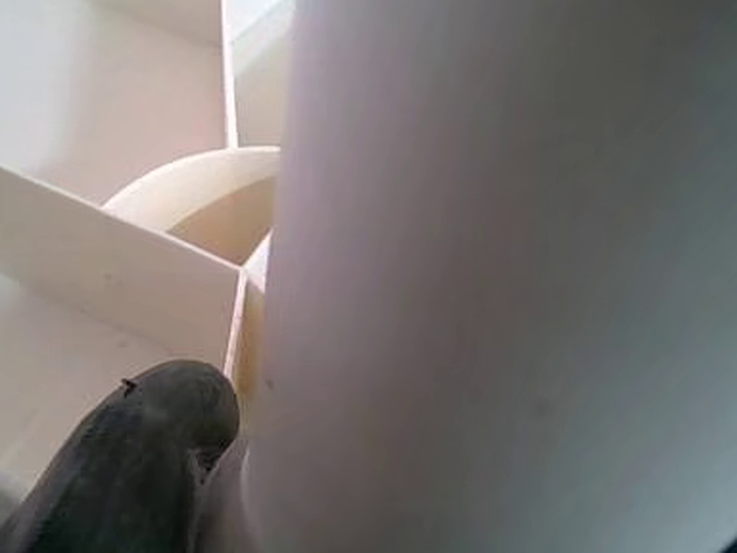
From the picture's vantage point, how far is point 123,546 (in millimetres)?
60

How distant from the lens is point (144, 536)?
2.42 inches

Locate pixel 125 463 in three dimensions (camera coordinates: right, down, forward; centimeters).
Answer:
(-2.1, 1.6, 6.6)

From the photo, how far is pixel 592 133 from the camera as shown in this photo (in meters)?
0.045

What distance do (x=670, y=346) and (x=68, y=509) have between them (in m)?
0.047

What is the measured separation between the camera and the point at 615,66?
0.043m

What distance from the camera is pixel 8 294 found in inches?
8.46

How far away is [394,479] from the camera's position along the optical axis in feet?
0.177

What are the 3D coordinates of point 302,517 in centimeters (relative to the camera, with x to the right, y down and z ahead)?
(-0.5, 1.9, 5.9)

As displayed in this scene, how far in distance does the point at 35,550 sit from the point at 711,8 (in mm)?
58

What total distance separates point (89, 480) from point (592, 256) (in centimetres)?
4.4

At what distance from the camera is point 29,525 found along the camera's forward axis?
0.060m

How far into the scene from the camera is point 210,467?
0.244 ft

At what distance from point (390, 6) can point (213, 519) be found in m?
0.045

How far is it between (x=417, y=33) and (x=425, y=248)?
0.54 inches

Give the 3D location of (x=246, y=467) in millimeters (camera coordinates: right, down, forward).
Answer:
(-11, 17, 67)

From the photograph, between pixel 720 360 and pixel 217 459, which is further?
pixel 217 459

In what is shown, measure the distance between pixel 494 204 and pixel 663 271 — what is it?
0.036ft

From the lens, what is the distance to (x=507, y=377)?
54 millimetres

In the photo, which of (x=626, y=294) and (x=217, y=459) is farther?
(x=217, y=459)
